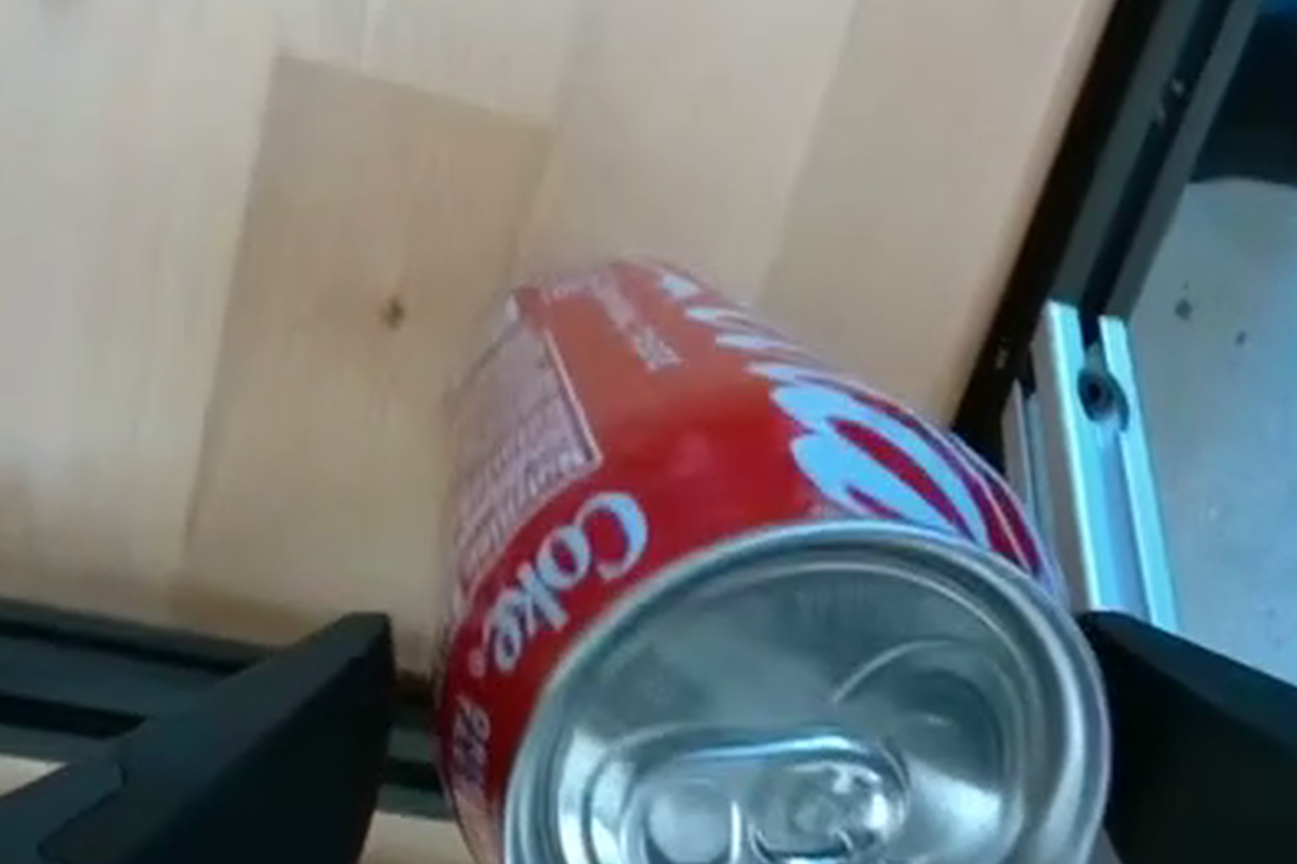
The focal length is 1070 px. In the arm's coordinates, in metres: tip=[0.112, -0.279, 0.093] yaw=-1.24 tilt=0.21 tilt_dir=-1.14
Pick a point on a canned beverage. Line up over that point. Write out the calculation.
Canned beverage: pixel (776, 711)
Where the gripper would land: (719, 655)
Offset right in the image ≈ -0.001 m
Offset up in the image ≈ 0.007 m (measured parallel to the ground, though from here the point appears below the landing spot)
Image right, in the arm's axes = (cos(yaw), sin(yaw)) = (cos(-1.24), sin(-1.24)) = (0.325, -0.946)
Image up, in the arm's axes = (-sin(yaw), cos(yaw)) = (0.946, 0.325)
Move = offset right × image right + offset up × image up = -0.001 × (0.325, -0.946) + 0.007 × (0.946, 0.325) = (0.006, 0.003) m
New position = tip + move = (0.112, -0.279) + (0.006, 0.003) = (0.118, -0.276) m
Length of the move = √(0.006² + 0.003²) = 0.007 m
Lined up before the move (within 0.02 m)? 0.007 < 0.02, so yes
